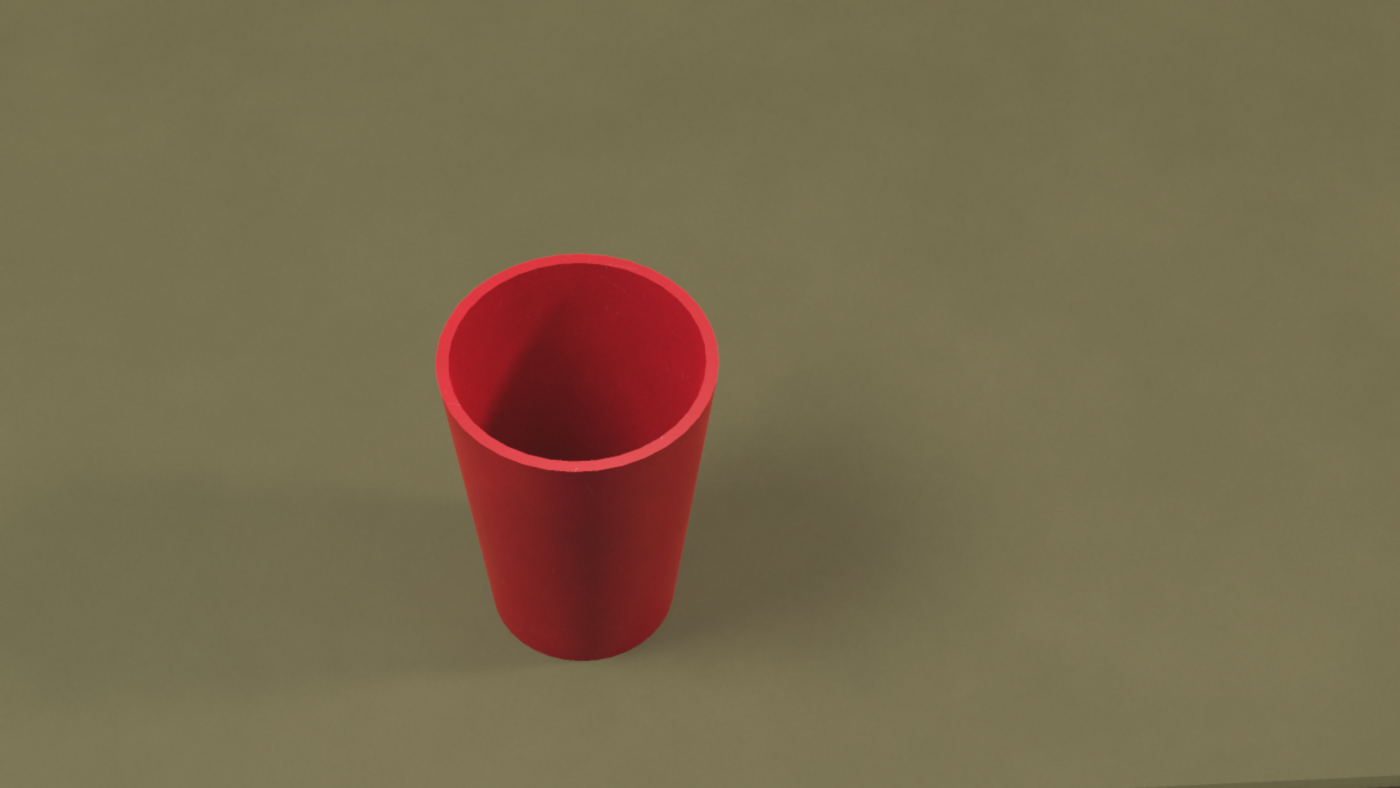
**What gripper opening do I need for the cup? Tell me briefly.**
Around 6.3 centimeters across.

**What's the range from the camera to the cup? Tell me briefly.**
Roughly 82.2 centimeters.

